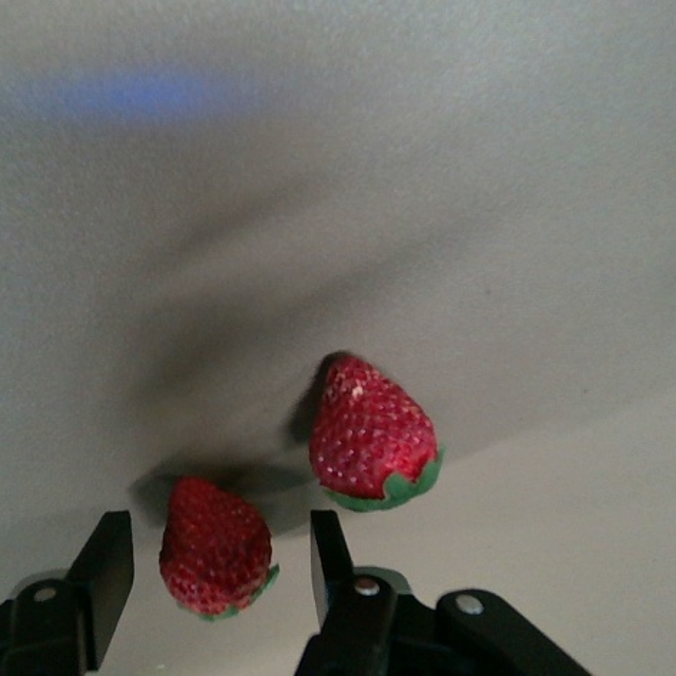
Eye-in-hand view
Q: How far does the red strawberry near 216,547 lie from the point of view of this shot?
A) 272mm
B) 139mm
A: B)
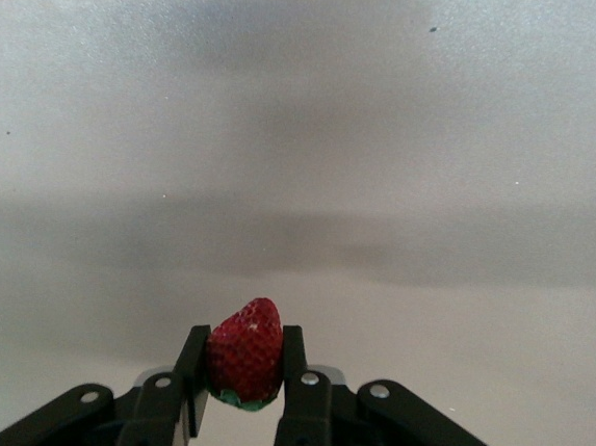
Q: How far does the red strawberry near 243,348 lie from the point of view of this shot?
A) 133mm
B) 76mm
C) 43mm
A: A)
